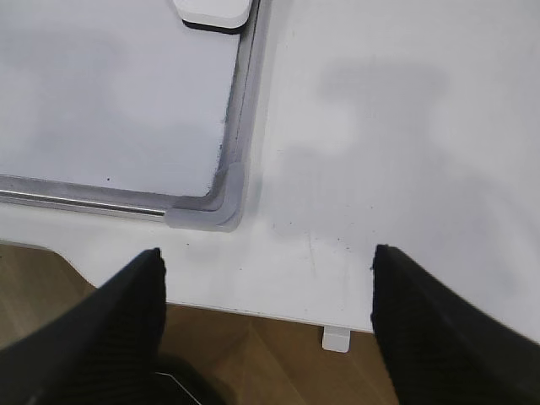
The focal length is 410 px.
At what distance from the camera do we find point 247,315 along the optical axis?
27.2cm

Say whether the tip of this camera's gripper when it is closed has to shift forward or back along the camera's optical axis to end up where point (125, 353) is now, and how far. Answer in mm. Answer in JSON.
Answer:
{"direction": "back", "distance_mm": 31}

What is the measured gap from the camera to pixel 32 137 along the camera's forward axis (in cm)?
30.0

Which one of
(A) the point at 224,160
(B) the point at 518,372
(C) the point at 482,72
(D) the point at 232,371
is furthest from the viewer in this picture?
(D) the point at 232,371

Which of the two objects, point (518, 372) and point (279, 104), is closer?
point (518, 372)

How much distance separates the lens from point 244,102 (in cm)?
31.4

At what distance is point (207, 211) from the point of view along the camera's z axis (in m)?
0.27

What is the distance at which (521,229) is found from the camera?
0.29m

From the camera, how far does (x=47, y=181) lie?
283 millimetres

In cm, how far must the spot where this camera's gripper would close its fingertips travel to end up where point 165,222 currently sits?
16.7

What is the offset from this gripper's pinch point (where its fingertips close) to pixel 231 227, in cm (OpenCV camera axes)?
(-2.6, 0.2, 15.7)

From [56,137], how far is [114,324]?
25.6cm

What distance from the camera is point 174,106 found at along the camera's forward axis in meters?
0.31

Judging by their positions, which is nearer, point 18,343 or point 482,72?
point 18,343

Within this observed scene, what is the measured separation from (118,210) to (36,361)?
8.49 inches

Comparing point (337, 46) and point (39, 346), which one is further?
point (337, 46)

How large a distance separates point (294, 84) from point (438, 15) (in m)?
0.14

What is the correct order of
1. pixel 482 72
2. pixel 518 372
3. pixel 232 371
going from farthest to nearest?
pixel 232 371
pixel 482 72
pixel 518 372

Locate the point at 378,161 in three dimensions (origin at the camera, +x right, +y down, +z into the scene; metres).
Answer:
(0.080, -0.019, 0.310)

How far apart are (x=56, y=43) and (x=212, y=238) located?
0.20 m

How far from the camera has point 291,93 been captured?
0.33 meters

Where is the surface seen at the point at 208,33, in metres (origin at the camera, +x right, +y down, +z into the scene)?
(-0.051, -0.125, 0.337)

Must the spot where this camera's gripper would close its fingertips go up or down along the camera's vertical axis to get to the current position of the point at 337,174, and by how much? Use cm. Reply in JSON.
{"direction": "up", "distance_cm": 3.5}

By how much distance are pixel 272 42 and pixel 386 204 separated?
6.41 inches

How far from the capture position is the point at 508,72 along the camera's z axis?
0.34m

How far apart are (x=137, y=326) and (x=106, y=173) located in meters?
0.21

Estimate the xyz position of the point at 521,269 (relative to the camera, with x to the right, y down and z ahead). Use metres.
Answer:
(0.170, 0.056, 0.284)
